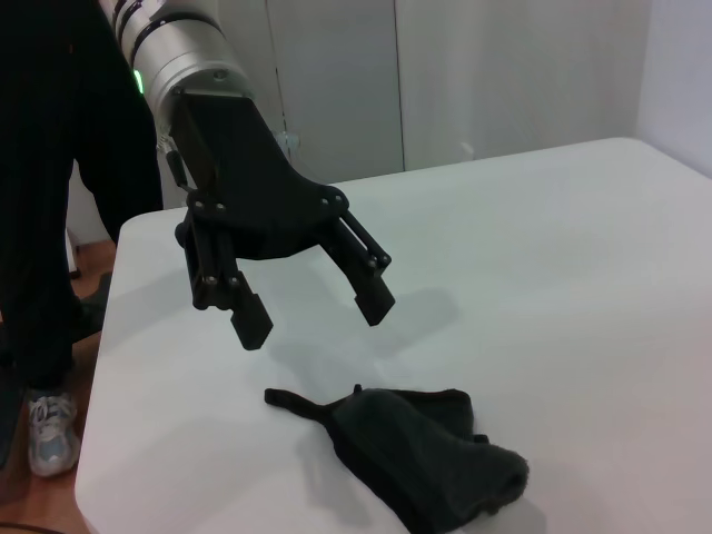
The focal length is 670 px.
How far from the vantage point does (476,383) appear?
1.458 feet

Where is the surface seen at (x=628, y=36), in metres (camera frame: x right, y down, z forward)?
(0.380, -0.334, 0.976)

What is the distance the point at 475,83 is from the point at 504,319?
112.8 cm

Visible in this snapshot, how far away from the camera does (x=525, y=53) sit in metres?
1.277

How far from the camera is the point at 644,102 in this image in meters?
0.767

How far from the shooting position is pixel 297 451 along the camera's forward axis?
15.86 inches

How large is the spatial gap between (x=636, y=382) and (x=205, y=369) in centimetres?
28.9

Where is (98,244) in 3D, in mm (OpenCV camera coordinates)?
(-862, -81, 2209)

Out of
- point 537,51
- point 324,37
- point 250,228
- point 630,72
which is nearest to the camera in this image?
point 250,228

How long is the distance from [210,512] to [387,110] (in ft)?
6.030

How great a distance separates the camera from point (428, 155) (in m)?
1.932

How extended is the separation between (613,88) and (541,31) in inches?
9.32

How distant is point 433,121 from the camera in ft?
6.059

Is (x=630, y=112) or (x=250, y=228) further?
(x=630, y=112)

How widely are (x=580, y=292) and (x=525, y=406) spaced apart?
141 mm

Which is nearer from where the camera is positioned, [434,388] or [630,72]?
[434,388]

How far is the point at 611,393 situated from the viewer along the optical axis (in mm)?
428

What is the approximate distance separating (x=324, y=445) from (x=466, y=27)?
4.315 feet

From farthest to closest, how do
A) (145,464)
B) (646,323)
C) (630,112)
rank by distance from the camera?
(630,112) > (646,323) > (145,464)

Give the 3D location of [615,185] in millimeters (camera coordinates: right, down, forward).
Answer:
(252, -84, 679)

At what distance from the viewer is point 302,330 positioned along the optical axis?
506mm

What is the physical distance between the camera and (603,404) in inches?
16.56

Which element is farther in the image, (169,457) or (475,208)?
(475,208)
